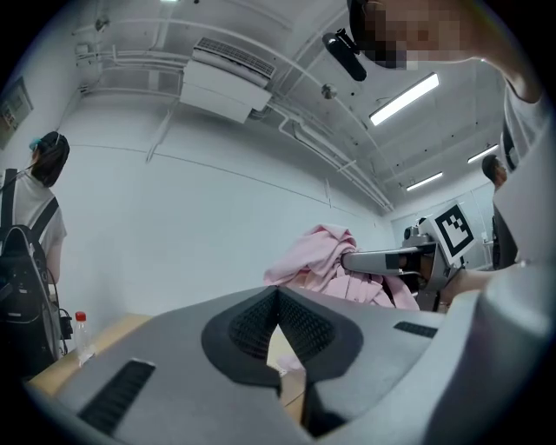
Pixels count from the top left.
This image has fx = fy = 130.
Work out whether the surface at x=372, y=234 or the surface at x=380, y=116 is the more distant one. The surface at x=372, y=234.
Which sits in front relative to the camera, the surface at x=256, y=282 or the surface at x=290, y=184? The surface at x=256, y=282.
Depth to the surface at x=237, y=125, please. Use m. 1.66 m.
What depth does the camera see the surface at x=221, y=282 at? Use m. 1.04 m.
